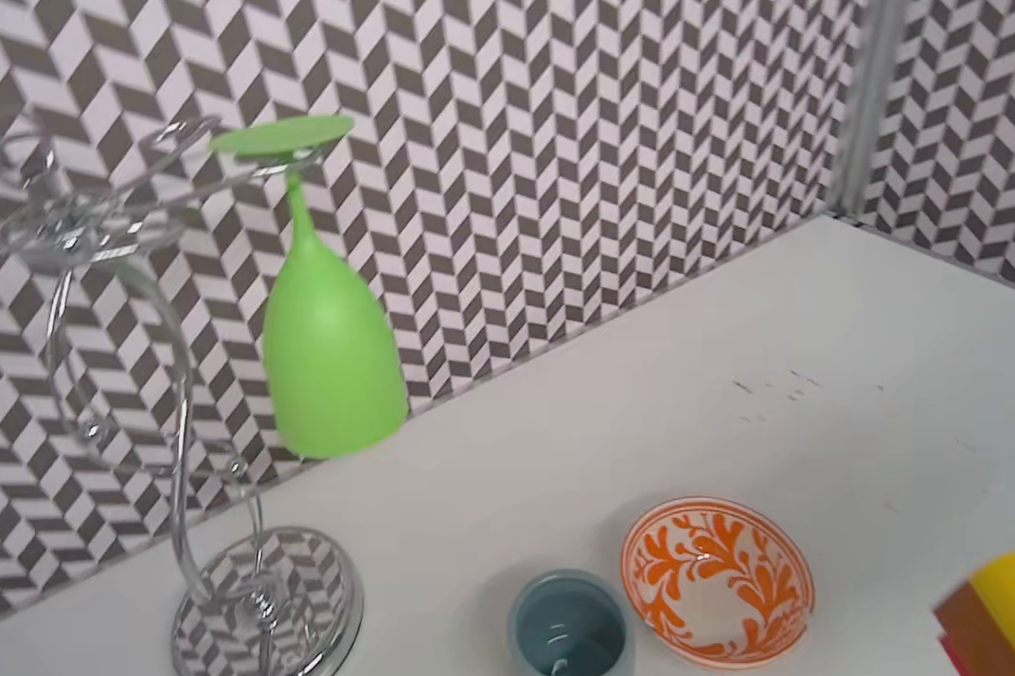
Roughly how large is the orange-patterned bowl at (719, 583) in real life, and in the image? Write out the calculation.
Actual span ≈ 10.3 cm
Edges: (660, 638), (774, 525)
Span in pixels = √((774 − 660)² + (638 − 525)²) = 161 px
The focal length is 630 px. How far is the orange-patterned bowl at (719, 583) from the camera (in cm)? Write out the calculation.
Depth = focal length × actual span / span in pixels = 630 × 10.3 / 161 = 40.3 cm
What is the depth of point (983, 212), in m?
0.727
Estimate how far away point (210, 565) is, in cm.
52.0
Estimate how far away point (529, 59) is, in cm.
57.6
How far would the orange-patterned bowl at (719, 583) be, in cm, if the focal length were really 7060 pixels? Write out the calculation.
Depth = focal length × actual span / span in pixels = 7060 × 10.3 / 161 = 451.7 cm
